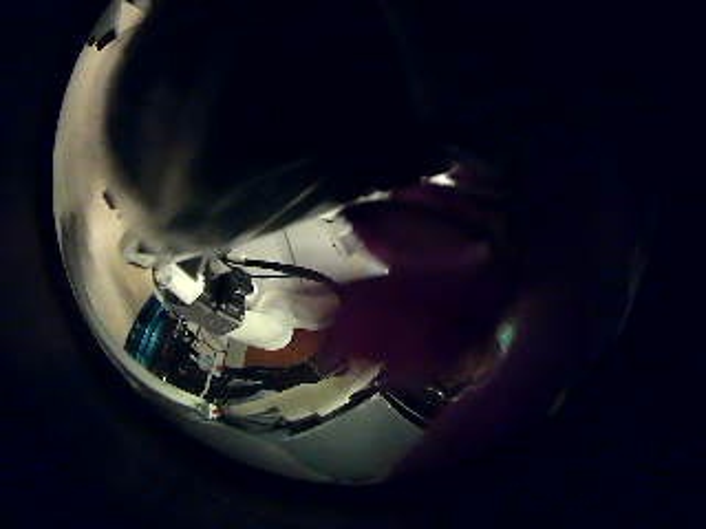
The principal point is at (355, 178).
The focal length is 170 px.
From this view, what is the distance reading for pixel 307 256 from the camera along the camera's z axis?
1.211 metres

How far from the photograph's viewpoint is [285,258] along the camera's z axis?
1190mm
